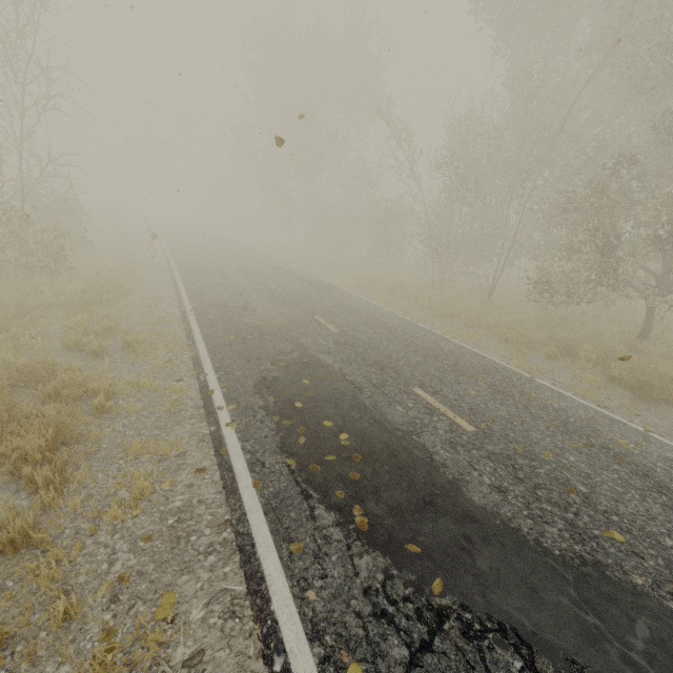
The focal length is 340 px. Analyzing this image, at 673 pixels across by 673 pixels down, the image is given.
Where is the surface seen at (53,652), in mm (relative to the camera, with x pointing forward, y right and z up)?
(2553, -2150, -2397)

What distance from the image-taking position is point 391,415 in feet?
18.7

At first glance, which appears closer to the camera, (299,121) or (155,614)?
(155,614)

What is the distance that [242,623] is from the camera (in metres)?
2.83

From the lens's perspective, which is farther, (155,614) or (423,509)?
(423,509)

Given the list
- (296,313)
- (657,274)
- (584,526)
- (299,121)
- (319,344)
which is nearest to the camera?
(584,526)

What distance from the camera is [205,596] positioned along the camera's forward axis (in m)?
3.00

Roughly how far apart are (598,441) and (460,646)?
15.4ft

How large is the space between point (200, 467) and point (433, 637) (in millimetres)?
3196

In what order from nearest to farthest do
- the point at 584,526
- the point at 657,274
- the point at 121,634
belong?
1. the point at 121,634
2. the point at 584,526
3. the point at 657,274

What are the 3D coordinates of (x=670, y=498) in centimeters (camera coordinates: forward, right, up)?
(452, 448, -218)

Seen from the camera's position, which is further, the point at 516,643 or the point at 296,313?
the point at 296,313

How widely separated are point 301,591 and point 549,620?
2156 millimetres

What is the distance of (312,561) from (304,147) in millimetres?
28428

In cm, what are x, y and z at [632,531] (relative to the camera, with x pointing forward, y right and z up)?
(389, 342, -226)

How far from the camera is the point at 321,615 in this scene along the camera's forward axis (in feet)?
9.27

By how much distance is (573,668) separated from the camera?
2.60 metres

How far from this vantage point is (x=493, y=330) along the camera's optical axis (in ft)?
39.3

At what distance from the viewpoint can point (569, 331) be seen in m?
12.5

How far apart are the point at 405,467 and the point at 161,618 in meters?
3.01

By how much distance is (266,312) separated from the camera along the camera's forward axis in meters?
10.7

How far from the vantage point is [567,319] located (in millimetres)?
14805
